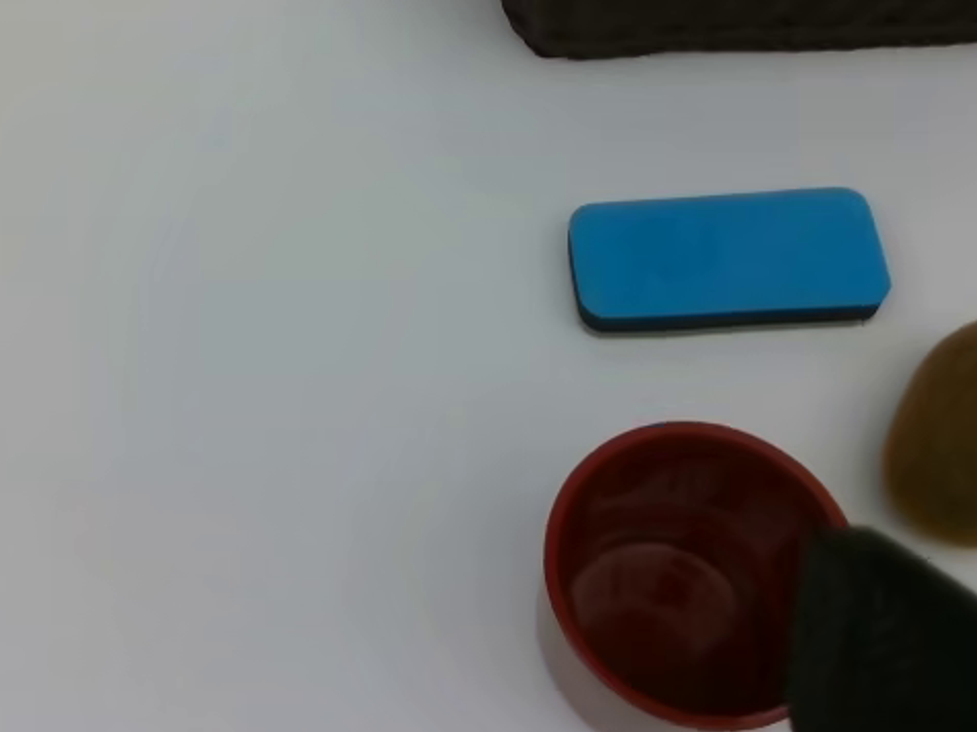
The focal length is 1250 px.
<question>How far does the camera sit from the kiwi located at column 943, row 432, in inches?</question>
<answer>Approximately 15.7 inches.</answer>
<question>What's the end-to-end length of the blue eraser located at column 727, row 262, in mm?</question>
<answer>Approximately 112 millimeters.</answer>
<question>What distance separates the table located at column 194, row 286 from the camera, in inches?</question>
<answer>Approximately 19.1 inches.</answer>
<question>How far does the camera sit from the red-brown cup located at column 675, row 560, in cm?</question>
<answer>Approximately 41.6 centimeters.</answer>
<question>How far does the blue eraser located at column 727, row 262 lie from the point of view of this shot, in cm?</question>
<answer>Approximately 45.8 centimeters.</answer>
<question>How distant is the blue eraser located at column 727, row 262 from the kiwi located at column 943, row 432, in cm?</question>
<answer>Approximately 9.4 centimeters.</answer>
